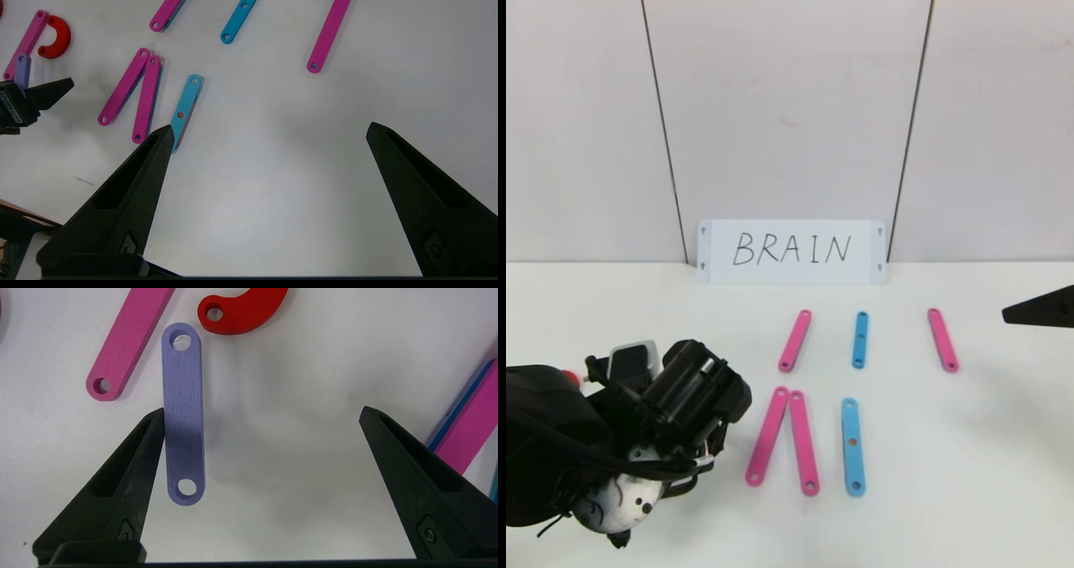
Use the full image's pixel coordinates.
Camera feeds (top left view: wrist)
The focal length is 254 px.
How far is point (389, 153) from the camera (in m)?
0.107
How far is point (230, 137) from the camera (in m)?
0.349
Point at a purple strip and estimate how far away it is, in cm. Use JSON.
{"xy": [21, 70], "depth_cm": 33.0}
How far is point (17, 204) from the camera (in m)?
0.400
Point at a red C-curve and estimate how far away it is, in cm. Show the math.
Position in the image: (58, 37)
Endpoints: (49, 58), (63, 20)
Apparent size = √((63 − 49)² + (58 − 20)²) = 40 px
Real size ≈ 6.4 cm
Depth = focal length × real size / apparent size = 254 × 6.4 / 40 = 40.6 cm
